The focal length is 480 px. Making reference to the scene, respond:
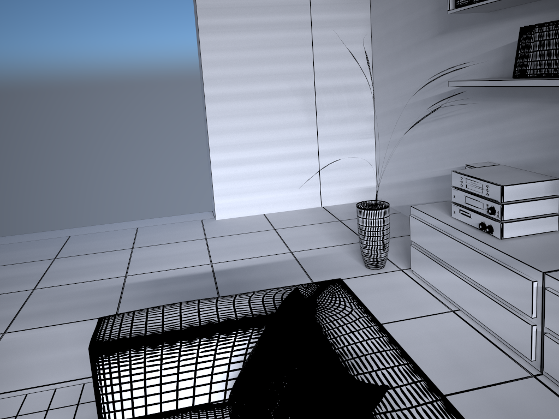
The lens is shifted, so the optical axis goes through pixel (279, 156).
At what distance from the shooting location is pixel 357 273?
319 cm

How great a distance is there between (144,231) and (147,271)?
3.43 ft

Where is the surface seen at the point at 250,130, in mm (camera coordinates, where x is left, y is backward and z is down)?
(273, -4590, -242)

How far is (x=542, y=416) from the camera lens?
179 centimetres

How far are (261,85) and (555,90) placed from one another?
8.59 feet

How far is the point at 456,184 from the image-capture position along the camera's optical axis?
268 centimetres

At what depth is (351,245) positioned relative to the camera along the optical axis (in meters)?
3.70

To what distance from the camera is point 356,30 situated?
15.4 ft

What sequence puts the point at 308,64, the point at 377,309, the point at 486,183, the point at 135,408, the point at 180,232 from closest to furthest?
the point at 135,408
the point at 486,183
the point at 377,309
the point at 180,232
the point at 308,64

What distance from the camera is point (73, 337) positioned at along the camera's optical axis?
8.51 feet

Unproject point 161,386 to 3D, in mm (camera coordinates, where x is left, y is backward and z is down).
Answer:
(367, -1493, 716)

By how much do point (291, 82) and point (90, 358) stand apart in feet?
11.5

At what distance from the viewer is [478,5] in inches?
103

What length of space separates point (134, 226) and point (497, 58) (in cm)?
345

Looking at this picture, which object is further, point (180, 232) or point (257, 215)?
point (257, 215)

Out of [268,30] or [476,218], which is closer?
[476,218]

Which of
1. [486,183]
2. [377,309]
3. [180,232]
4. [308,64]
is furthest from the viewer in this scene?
[308,64]

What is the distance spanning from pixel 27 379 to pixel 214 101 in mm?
2779

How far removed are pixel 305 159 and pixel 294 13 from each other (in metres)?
1.40

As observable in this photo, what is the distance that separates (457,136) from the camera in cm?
344

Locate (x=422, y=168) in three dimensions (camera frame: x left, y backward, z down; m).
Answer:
(-1.19, -3.98, 0.10)

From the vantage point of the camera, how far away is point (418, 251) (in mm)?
2966

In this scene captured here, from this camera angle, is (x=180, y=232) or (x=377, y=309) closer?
(x=377, y=309)
